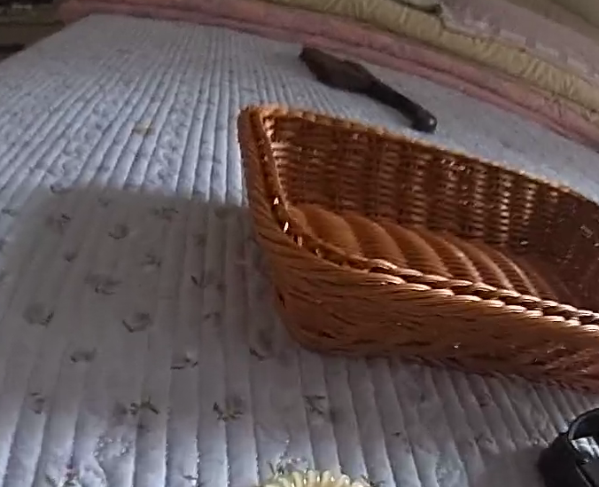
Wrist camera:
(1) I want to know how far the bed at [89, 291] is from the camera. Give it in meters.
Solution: about 0.239 m
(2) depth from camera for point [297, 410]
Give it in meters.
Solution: about 0.210 m
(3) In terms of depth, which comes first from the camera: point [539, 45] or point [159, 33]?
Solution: point [159, 33]
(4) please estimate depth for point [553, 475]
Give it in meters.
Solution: about 0.205 m
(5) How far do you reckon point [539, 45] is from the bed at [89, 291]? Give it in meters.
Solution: about 1.263 m
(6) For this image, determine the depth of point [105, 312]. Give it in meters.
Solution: about 0.229 m
